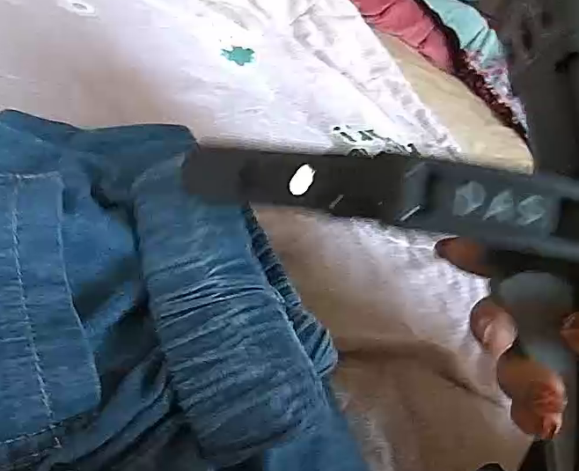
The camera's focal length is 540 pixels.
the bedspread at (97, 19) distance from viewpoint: 386 millimeters.
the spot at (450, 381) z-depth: 278 millimeters.
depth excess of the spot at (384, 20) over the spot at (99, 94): 822 millimeters.
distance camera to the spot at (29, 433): 118 millimeters.
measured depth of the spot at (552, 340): 157 millimeters.
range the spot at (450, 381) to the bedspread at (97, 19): 361 millimeters.
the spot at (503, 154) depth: 861 millimeters.
